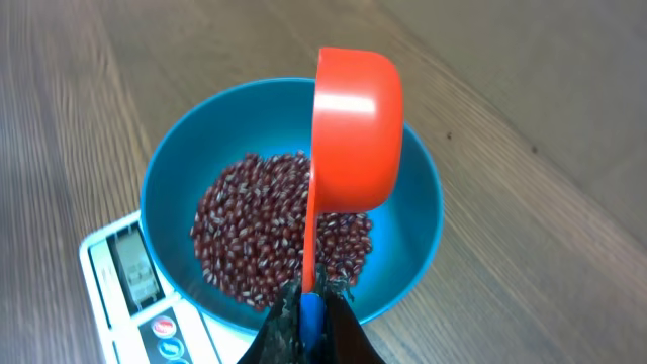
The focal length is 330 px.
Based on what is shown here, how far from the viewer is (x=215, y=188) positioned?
0.23 metres

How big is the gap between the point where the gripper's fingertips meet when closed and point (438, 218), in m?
0.11

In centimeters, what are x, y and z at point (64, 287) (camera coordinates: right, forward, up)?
(-18.7, 23.7, -7.8)

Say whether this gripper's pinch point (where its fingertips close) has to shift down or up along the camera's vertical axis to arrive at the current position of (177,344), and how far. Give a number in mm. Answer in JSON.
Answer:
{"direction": "down", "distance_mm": 70}

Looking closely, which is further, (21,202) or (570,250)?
(570,250)

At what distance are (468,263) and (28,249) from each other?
35.2 cm

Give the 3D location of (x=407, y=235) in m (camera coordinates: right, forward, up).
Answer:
(0.055, 0.207, -0.035)

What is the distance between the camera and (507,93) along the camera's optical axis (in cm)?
37.9

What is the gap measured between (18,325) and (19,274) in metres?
0.04

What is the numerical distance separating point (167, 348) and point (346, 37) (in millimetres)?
402

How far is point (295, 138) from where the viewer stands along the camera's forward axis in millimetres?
263

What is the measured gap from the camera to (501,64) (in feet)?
1.22

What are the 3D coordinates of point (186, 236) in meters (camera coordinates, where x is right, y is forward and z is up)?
(-0.084, 0.204, -0.035)

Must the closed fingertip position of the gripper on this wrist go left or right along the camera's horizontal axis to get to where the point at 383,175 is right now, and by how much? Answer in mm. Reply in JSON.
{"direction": "right", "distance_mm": 21}

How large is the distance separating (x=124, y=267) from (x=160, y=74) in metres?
0.23

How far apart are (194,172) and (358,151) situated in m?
0.15

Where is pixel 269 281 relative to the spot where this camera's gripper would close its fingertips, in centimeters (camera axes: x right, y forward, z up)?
(-3.1, 10.6, -2.7)

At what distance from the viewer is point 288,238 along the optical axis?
0.21m

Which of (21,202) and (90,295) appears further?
(21,202)

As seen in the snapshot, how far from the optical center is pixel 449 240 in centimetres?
29.0

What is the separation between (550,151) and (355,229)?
0.896ft

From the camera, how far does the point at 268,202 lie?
0.23m

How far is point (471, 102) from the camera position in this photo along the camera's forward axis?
39.5 centimetres

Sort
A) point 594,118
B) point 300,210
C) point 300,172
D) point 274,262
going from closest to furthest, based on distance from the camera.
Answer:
point 274,262
point 300,210
point 300,172
point 594,118

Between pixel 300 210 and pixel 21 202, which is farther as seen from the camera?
pixel 21 202

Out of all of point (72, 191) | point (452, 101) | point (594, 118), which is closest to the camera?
point (72, 191)

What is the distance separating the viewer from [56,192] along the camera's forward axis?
0.28 metres
